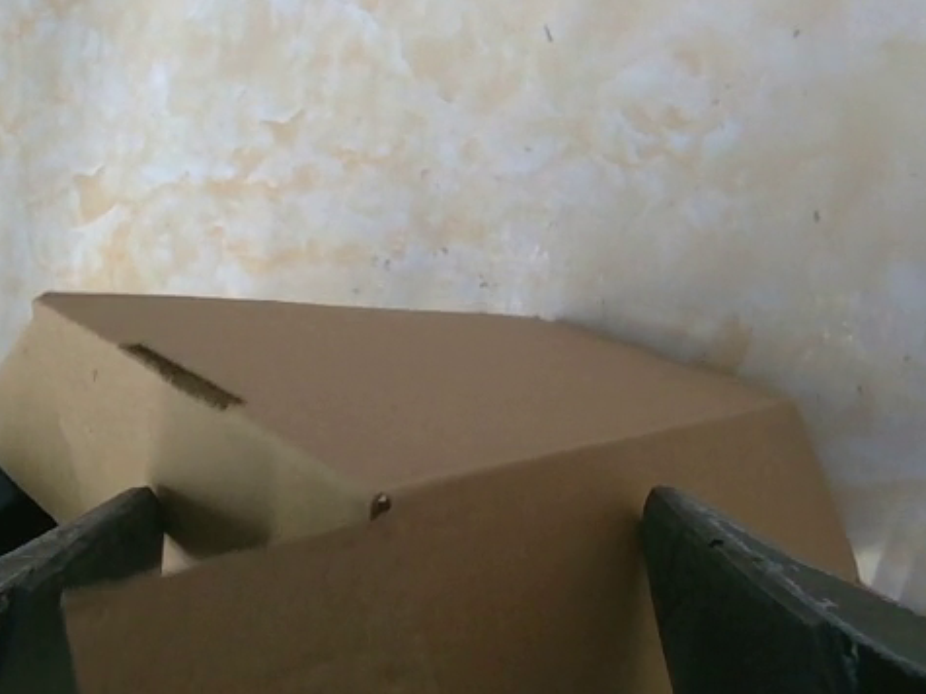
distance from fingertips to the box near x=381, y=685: 4.8 cm
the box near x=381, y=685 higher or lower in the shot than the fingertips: lower
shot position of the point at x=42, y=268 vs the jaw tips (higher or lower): higher
